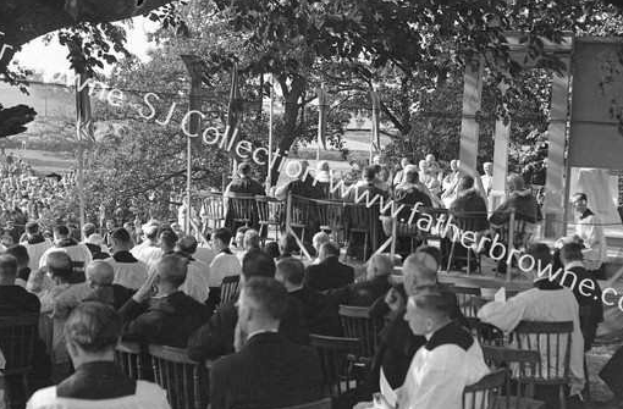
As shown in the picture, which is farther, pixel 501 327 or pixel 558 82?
pixel 558 82

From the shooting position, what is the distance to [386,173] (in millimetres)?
20101

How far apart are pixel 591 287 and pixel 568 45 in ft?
19.2

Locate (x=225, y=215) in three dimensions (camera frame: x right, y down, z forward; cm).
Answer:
(-121, 15, 1442)

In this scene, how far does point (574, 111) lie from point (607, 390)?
4.40 metres

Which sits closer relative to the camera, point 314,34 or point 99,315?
point 99,315

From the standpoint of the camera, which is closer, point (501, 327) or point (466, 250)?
point (501, 327)

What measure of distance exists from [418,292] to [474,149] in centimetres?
1019

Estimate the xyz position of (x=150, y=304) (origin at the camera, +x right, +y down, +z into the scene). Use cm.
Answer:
(-100, 62, 638)

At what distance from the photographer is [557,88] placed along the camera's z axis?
15.0 meters

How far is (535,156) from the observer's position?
77.5 ft

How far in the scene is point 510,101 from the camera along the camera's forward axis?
38.0 ft

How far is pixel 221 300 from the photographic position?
29.0 feet

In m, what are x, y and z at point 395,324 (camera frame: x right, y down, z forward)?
(0.46, 0.65, 5.61)

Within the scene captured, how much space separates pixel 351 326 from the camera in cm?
723

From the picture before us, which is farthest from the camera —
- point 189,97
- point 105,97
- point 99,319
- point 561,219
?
point 105,97

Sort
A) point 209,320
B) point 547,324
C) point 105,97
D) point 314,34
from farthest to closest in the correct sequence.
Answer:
point 105,97
point 314,34
point 547,324
point 209,320

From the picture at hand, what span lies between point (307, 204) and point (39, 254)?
3422 millimetres

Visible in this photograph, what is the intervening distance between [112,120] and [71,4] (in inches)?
776

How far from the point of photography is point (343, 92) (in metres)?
25.0

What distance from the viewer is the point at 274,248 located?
9.33 meters

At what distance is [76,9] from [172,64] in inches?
689

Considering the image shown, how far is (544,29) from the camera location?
10346 millimetres
